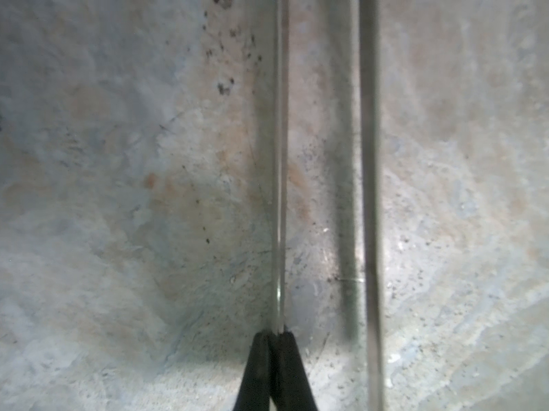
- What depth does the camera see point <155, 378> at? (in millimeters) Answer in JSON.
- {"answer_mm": 98}
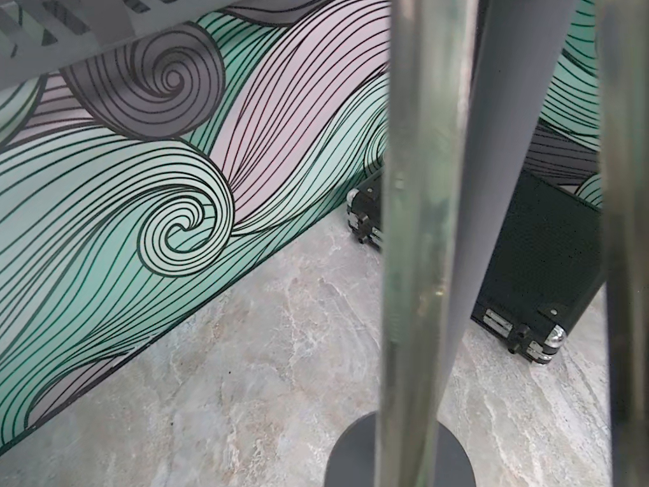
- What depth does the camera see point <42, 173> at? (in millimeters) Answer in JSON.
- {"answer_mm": 384}
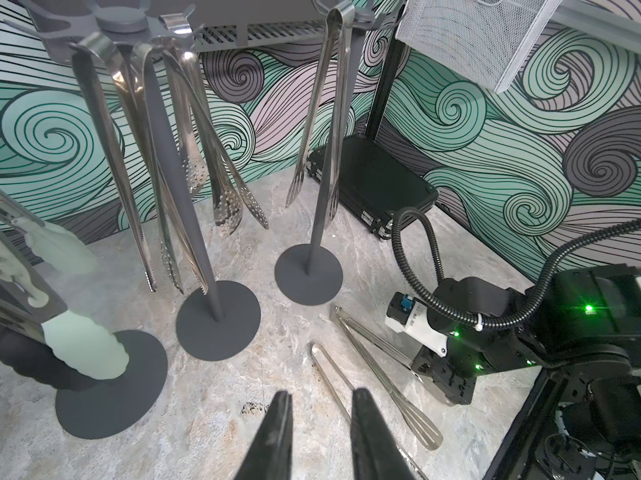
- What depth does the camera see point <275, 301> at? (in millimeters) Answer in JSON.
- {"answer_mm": 513}
